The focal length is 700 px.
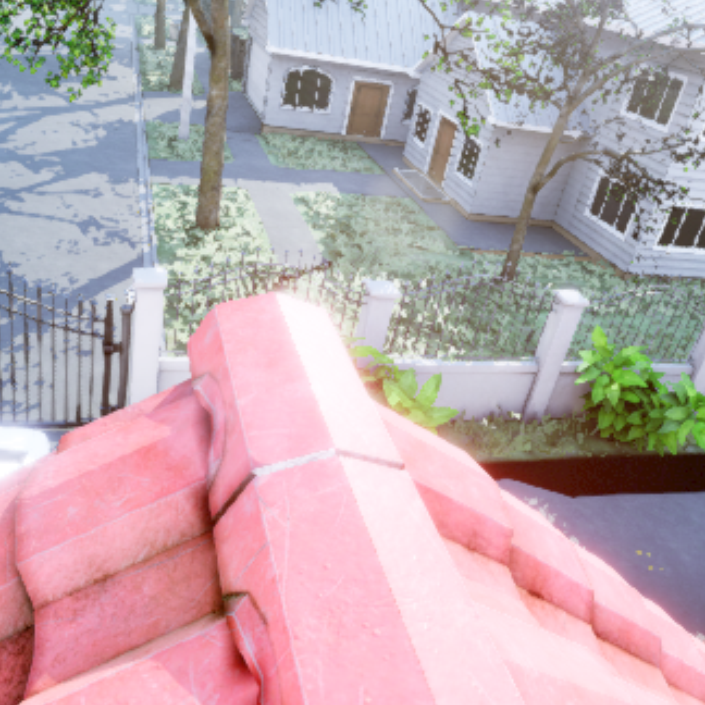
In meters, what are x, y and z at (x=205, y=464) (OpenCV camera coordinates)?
(-0.27, 0.20, 1.27)

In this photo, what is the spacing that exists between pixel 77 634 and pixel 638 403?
11.8m

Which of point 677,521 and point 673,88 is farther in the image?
point 673,88

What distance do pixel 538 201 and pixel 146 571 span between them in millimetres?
21852

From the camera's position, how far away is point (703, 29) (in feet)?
51.6

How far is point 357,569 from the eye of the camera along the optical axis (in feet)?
3.15

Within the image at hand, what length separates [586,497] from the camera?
11114mm

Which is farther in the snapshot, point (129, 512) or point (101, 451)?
point (101, 451)

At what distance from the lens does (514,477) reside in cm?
1117

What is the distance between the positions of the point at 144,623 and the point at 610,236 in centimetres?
2036

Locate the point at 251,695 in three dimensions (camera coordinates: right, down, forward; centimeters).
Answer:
(-13, 42, 89)

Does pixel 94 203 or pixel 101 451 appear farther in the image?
pixel 94 203

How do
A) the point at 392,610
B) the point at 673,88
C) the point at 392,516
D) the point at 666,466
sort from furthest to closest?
the point at 673,88, the point at 666,466, the point at 392,516, the point at 392,610

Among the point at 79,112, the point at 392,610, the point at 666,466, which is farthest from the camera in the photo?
the point at 79,112

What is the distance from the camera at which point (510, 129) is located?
1996cm

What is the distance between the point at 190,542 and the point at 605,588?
1212 mm

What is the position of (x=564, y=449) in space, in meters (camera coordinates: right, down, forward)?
(3.58, 1.60, 12.04)

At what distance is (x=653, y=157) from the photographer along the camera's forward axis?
1805 centimetres

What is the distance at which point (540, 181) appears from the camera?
16.0 meters

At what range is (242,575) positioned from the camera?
1027mm

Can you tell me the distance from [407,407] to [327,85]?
1994cm

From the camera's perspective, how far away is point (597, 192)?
20.2m

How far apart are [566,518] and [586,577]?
933 centimetres
